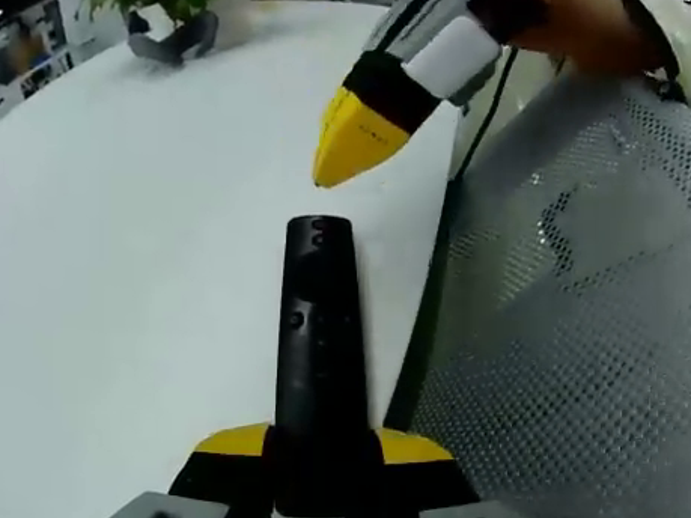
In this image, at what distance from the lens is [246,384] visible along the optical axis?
0.135 m

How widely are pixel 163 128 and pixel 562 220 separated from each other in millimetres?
351

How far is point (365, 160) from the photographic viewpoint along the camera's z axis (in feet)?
0.416

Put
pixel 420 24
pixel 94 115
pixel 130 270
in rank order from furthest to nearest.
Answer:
1. pixel 94 115
2. pixel 130 270
3. pixel 420 24

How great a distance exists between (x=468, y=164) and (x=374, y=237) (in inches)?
4.07

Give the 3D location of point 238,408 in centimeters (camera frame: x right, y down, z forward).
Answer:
(-4.8, 6.8, 12.7)

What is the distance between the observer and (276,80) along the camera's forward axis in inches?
13.80

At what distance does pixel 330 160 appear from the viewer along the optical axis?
0.424ft

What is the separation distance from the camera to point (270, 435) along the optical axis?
9.2 centimetres

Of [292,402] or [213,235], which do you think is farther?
[213,235]

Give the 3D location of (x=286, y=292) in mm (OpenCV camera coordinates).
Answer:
(-26, 15, 140)

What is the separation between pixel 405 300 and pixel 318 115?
0.214m

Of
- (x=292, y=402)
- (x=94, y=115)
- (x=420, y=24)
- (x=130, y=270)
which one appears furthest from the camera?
(x=94, y=115)

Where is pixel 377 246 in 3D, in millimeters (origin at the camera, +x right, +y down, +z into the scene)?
(19, -8, 189)

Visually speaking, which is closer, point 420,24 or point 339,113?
point 420,24

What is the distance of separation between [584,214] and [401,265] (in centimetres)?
10.8

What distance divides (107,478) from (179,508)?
0.101 m

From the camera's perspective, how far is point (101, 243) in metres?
0.178

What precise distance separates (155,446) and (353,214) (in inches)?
6.92

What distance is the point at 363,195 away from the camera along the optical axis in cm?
21.9

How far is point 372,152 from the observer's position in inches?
4.86

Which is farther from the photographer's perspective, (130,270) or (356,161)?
(130,270)

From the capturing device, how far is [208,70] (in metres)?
0.387
